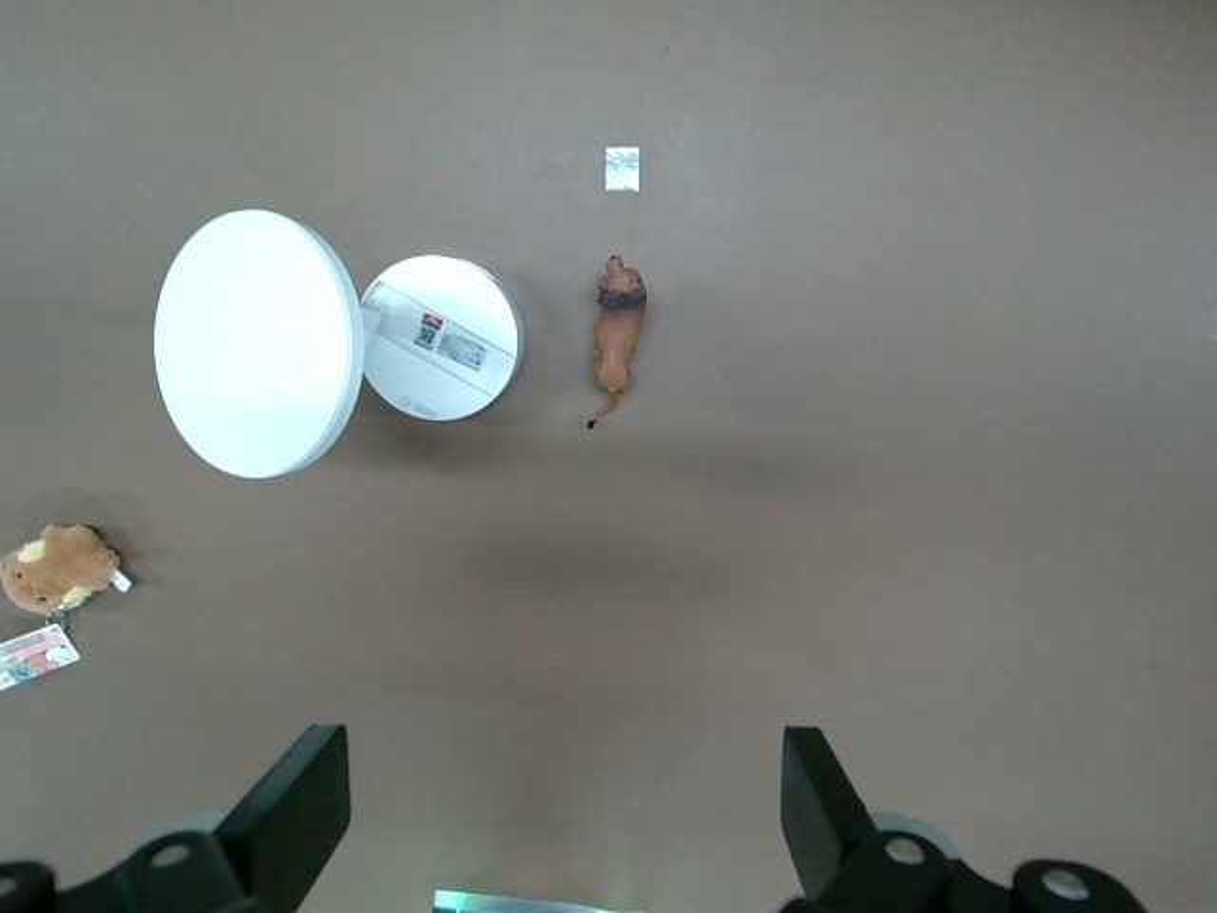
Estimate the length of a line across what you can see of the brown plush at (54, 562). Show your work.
Physical size ≈ 5.6 cm
Opposite edges: (39, 541), (81, 602)
Apparent size = √((81 - 39)² + (602 - 541)²) = 74 px
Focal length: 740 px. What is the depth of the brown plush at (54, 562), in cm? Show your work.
Depth = focal length × physical size / apparent size = 740 × 5.6 / 74 = 56.0 cm
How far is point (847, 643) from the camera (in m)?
0.61
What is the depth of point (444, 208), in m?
0.54
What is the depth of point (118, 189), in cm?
53.1
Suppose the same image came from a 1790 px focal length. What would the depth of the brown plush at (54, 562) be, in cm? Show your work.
Depth = focal length × physical size / apparent size = 1790 × 5.6 / 74 = 135.5 cm
